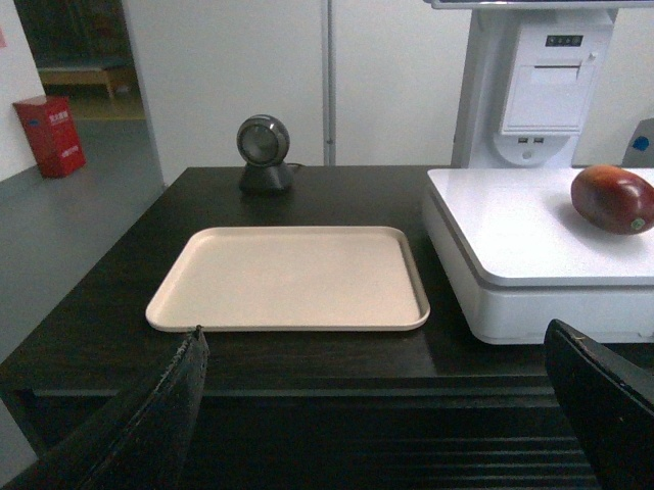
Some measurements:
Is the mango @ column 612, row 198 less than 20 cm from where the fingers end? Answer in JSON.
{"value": false}

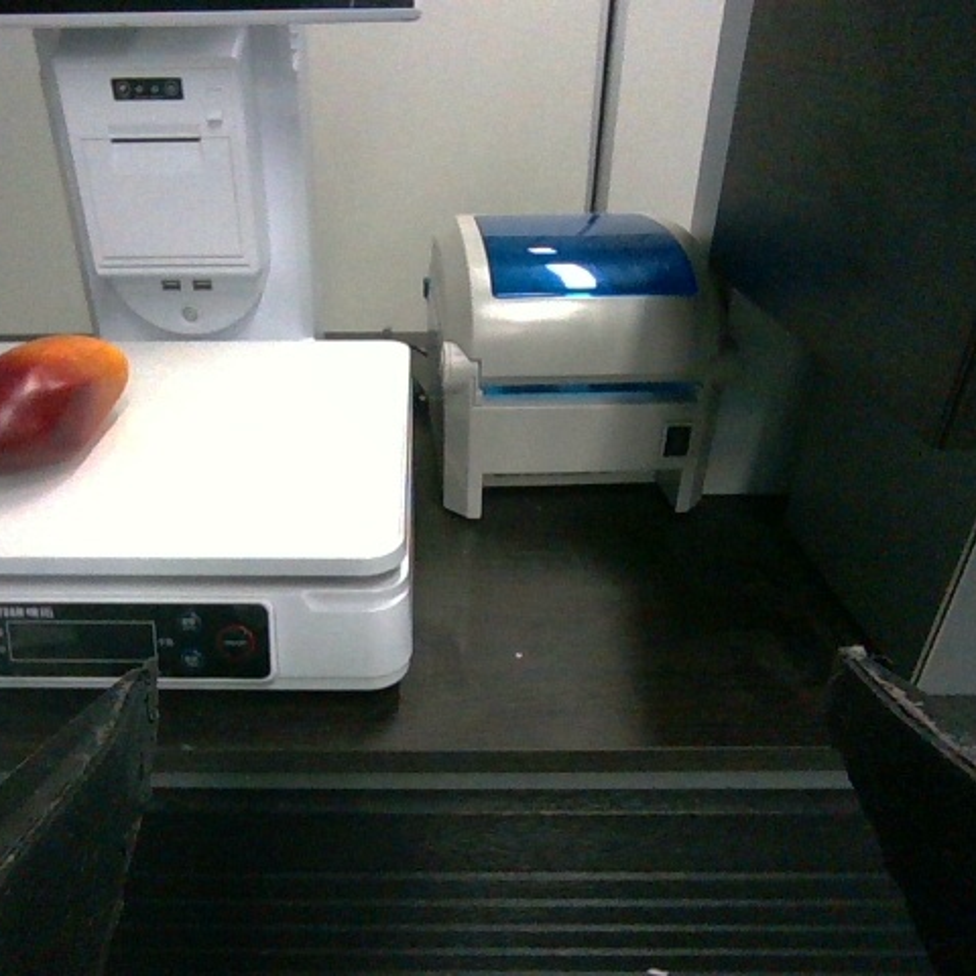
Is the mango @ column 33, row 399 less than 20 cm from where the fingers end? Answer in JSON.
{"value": false}

